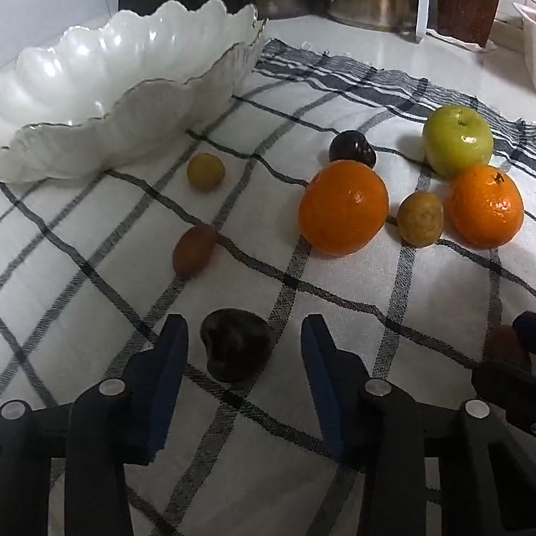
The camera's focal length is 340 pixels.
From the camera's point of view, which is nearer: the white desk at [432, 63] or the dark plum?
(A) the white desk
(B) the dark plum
B
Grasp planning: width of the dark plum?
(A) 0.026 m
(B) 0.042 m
A
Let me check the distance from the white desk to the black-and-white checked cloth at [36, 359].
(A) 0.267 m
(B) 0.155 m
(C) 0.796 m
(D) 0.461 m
D
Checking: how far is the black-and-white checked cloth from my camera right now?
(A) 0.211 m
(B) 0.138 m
B
